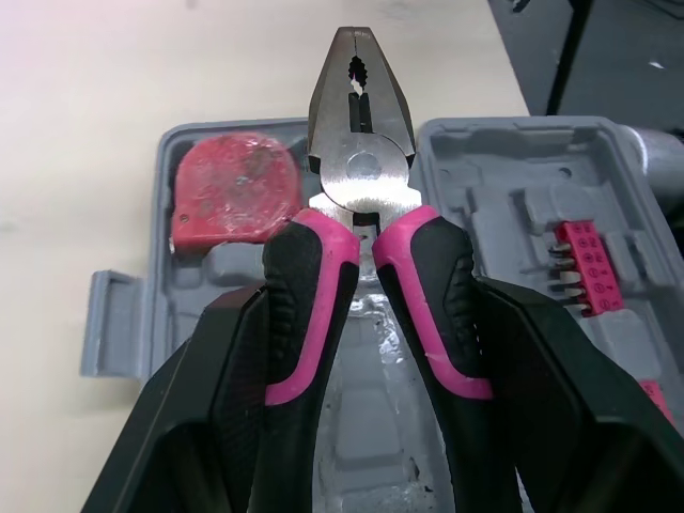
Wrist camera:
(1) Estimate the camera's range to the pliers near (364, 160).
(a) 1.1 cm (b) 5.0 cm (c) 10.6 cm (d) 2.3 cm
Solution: (c) 10.6 cm
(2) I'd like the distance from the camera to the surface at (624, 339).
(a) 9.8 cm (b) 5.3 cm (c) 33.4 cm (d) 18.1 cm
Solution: (d) 18.1 cm
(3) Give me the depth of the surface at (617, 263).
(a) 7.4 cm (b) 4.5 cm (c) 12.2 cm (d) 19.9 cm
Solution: (d) 19.9 cm
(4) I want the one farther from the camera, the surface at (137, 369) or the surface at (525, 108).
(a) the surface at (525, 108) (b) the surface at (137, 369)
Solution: (a) the surface at (525, 108)
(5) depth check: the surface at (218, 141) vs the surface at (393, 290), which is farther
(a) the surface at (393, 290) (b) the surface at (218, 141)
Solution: (b) the surface at (218, 141)
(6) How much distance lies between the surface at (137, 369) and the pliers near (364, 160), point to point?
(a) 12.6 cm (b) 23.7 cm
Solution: (a) 12.6 cm
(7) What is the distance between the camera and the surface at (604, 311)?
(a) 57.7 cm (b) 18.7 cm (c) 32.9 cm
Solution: (b) 18.7 cm
